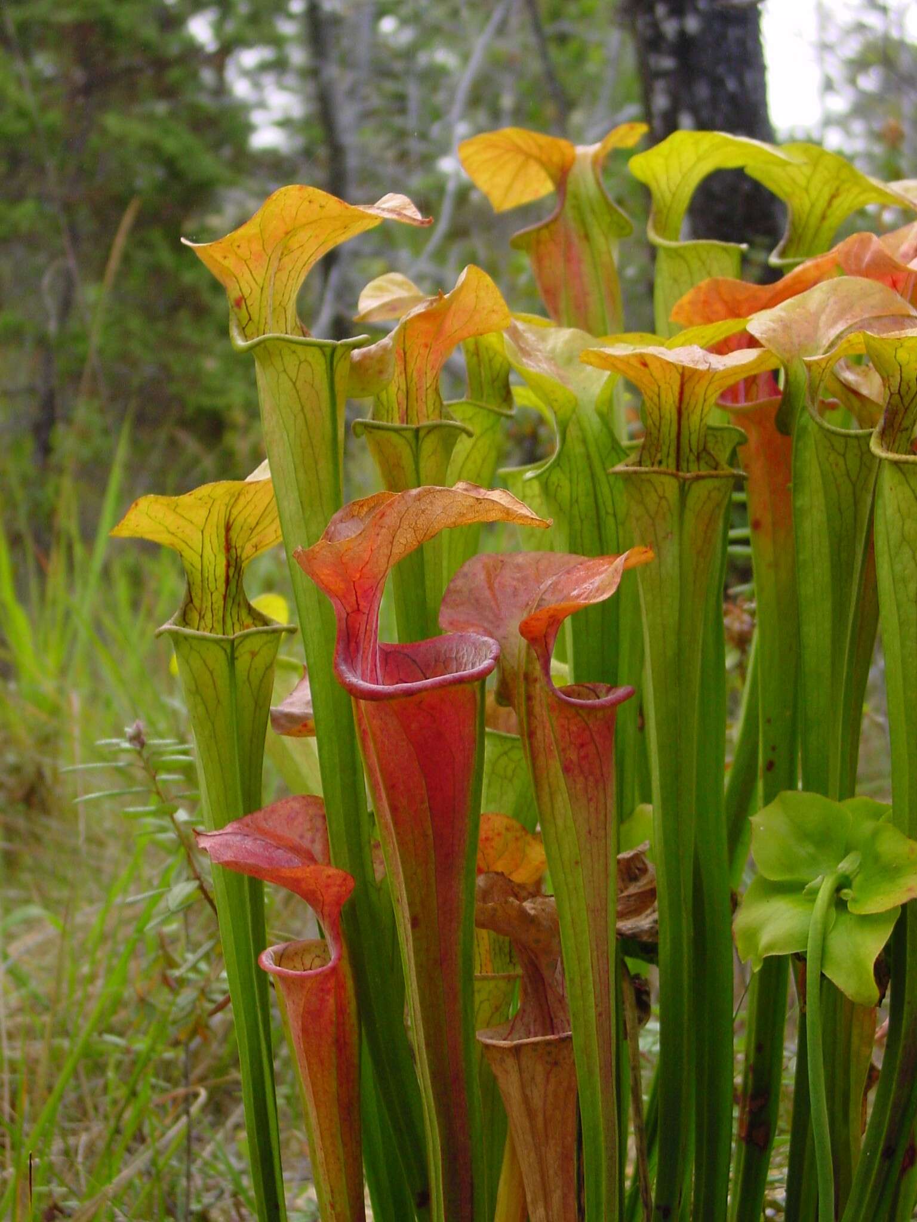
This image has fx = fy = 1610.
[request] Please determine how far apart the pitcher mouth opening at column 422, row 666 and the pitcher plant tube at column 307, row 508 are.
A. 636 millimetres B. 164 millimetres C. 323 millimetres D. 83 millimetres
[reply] D. 83 millimetres
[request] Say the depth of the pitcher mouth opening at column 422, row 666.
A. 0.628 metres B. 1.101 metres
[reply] A. 0.628 metres
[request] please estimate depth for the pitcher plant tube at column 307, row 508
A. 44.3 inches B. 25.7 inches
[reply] B. 25.7 inches
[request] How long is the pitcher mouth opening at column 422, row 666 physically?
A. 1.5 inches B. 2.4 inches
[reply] B. 2.4 inches
